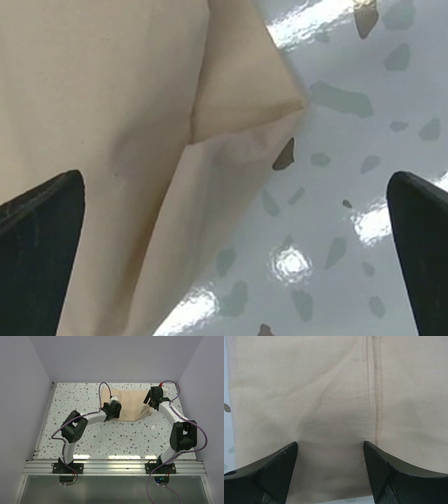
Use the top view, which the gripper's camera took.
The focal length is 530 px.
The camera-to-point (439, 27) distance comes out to 0.245 metres.
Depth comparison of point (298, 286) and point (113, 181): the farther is point (298, 286).
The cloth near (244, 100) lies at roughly 0.261 metres from the camera.
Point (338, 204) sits 0.266 metres from the camera.
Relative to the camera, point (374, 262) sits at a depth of 0.269 metres.
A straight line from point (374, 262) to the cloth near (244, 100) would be 0.104 metres long.
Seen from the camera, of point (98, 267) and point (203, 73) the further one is point (203, 73).
